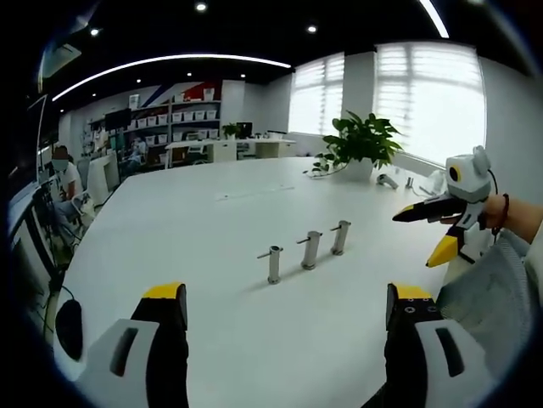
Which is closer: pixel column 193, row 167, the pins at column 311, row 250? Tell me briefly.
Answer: Looks like the pins at column 311, row 250.
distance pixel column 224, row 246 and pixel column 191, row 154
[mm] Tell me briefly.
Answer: ~4675 mm
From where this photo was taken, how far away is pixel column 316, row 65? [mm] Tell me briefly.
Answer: About 2940 mm.
